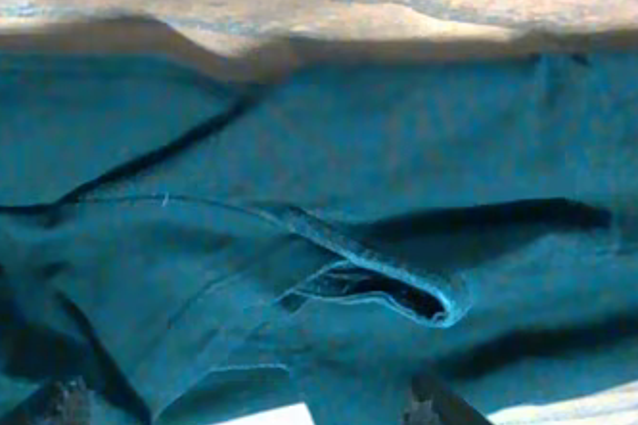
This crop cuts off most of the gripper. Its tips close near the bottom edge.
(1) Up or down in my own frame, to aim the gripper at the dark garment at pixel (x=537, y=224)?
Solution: Down
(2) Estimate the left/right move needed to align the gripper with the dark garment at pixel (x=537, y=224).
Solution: Right: 11.2 cm
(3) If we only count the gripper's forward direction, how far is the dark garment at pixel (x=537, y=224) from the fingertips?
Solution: 12.6 cm
